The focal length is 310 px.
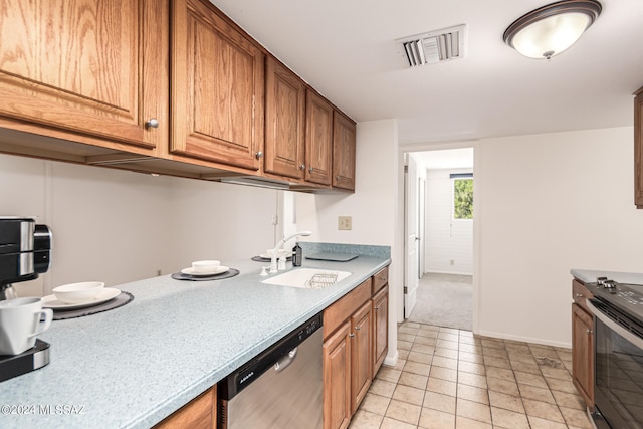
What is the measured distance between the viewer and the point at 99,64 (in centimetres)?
86

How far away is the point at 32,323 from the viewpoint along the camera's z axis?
0.71 meters

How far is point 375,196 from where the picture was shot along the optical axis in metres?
2.70

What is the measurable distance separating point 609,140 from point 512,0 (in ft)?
8.45

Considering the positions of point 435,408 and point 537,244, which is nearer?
point 435,408

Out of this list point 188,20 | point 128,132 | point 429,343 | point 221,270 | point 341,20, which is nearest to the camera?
point 128,132

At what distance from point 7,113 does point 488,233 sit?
3.62m

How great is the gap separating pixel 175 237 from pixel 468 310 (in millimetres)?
3776

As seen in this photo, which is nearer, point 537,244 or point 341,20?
point 341,20

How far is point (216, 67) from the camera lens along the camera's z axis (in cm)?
125

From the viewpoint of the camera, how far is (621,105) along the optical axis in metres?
2.28

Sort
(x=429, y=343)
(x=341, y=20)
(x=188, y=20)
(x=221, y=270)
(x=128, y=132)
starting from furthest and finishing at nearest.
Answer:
(x=429, y=343) → (x=221, y=270) → (x=341, y=20) → (x=188, y=20) → (x=128, y=132)

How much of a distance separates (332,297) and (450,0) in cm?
131

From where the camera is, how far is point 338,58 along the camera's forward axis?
166 centimetres

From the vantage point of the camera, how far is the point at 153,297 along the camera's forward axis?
1343 mm

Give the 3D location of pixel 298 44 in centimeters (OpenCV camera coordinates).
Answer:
(-11, -84, 153)

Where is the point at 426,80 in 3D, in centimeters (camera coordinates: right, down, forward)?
(64, -82, 189)

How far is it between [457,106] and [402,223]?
158 cm

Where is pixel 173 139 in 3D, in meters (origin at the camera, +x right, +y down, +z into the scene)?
(-0.51, -0.26, 1.07)

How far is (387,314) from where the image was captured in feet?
8.50

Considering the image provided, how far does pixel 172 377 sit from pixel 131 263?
3433mm

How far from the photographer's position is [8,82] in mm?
682

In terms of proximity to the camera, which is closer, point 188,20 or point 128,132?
point 128,132
